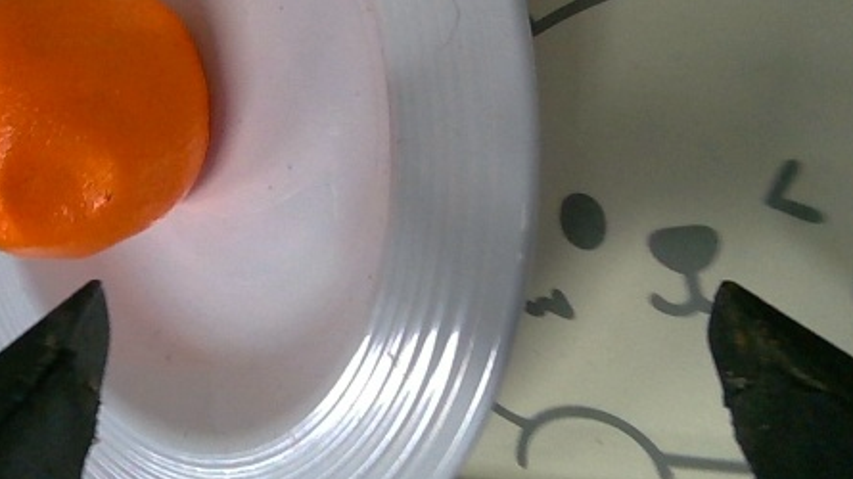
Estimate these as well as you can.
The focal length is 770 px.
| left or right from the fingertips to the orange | Left. |
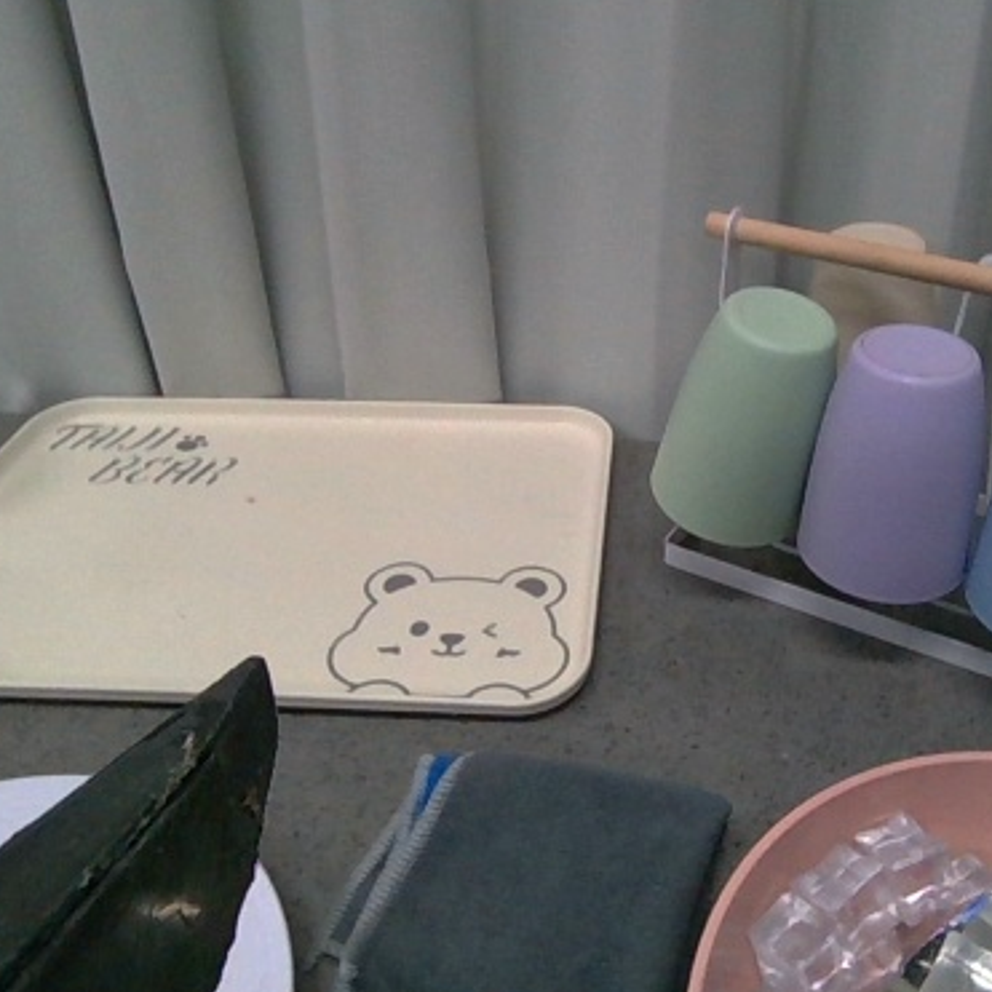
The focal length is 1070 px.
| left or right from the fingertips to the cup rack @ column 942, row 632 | Right. |
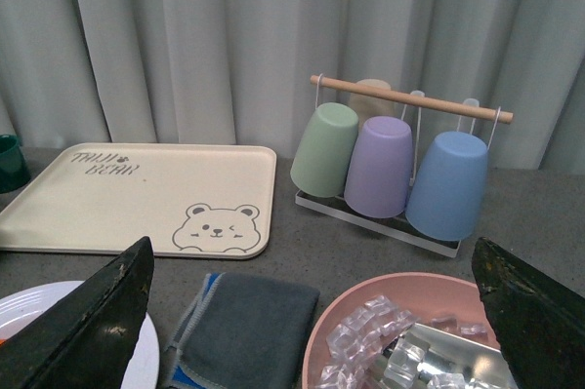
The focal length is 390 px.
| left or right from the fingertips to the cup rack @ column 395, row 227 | Right. |
